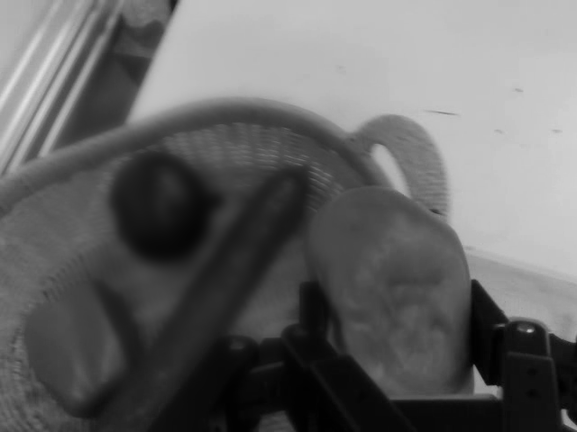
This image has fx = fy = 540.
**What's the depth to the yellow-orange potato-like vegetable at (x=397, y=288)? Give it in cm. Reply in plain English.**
Measured from the camera, the yellow-orange potato-like vegetable at (x=397, y=288) is 15.9 cm away.

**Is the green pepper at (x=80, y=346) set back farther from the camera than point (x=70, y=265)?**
No.

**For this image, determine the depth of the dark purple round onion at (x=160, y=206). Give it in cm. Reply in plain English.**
The camera is separated from the dark purple round onion at (x=160, y=206) by 37.7 cm.

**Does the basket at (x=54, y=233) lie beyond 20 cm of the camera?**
Yes.

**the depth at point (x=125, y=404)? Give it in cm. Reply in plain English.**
The depth of point (x=125, y=404) is 33.2 cm.

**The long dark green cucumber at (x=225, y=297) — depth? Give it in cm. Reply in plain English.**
The long dark green cucumber at (x=225, y=297) has a depth from the camera of 36.5 cm.

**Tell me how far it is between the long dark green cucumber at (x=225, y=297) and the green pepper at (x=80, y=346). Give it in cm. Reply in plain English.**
The estimated distance from the green pepper at (x=80, y=346) to the long dark green cucumber at (x=225, y=297) is 9.8 cm.

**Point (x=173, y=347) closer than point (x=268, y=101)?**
Yes.

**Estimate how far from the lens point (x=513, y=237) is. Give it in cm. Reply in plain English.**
As far as I can tell, point (x=513, y=237) is 40.0 cm from the camera.

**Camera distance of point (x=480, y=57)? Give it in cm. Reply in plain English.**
The camera sees point (x=480, y=57) at a depth of 47.0 cm.

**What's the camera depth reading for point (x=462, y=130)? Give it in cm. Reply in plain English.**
In this image, the depth of point (x=462, y=130) is roughly 44.5 cm.

